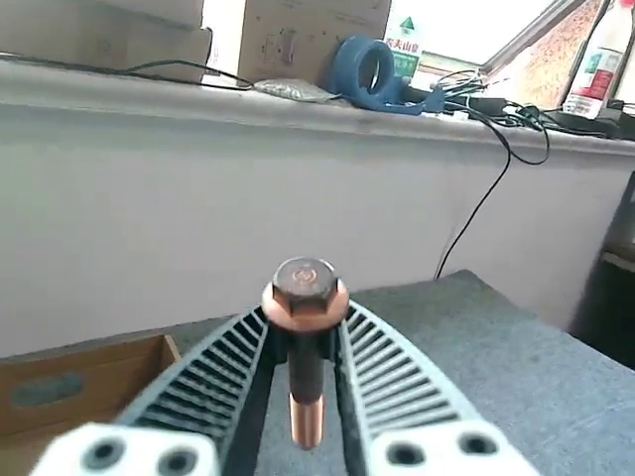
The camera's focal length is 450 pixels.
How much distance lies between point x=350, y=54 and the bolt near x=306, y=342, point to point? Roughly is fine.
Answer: 48 cm
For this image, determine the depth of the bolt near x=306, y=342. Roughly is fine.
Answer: 11 cm
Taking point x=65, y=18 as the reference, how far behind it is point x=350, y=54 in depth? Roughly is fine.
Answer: 17 cm
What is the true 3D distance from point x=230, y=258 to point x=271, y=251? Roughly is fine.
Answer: 5 cm
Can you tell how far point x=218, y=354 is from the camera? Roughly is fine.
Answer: 10 cm
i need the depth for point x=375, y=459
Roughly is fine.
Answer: 7 cm
